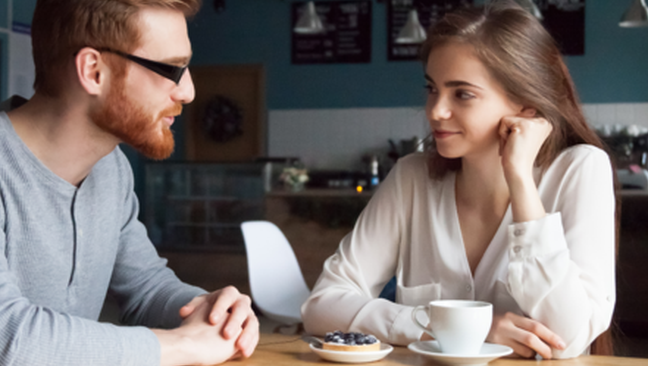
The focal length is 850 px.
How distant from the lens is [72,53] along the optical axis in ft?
4.65

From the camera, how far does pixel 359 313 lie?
5.20ft

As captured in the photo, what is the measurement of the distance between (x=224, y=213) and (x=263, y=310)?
10.4ft

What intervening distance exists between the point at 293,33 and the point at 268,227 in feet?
17.0

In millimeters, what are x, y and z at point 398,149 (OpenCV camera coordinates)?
(725, -329, 8254)

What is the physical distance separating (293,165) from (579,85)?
2807mm

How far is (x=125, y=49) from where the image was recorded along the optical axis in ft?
4.61

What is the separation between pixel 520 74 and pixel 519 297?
0.50m

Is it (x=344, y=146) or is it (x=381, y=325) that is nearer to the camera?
(x=381, y=325)

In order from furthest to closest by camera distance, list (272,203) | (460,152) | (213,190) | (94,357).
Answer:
(213,190) → (272,203) → (460,152) → (94,357)

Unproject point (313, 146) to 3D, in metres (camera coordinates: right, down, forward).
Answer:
(-0.11, -0.37, 8.63)

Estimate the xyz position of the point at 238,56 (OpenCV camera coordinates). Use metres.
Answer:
(-0.89, -1.32, 8.84)

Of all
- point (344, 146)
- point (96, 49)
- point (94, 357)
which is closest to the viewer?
point (94, 357)

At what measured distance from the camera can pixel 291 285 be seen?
375 centimetres

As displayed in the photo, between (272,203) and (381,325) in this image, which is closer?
(381,325)

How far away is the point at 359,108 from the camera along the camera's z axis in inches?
333

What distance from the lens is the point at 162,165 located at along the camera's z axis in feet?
23.1

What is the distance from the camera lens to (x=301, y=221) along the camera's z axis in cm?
536

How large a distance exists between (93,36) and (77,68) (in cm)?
6

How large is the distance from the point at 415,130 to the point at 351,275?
6564 mm

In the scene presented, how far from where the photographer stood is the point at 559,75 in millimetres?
1846

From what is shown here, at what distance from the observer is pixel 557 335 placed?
1.40 metres
